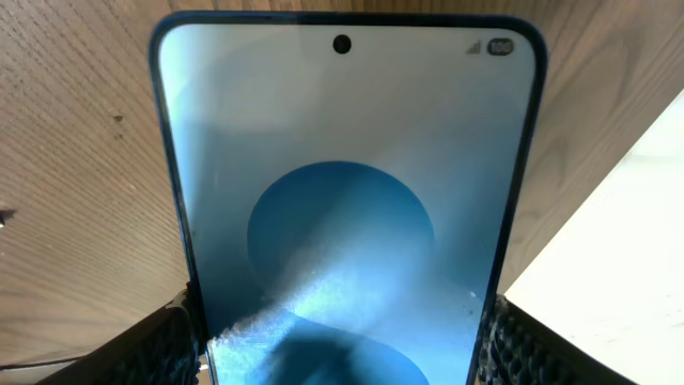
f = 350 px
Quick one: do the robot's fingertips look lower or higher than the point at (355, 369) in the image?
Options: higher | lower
higher
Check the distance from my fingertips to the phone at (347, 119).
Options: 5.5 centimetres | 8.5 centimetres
5.5 centimetres
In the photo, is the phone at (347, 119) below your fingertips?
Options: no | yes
no
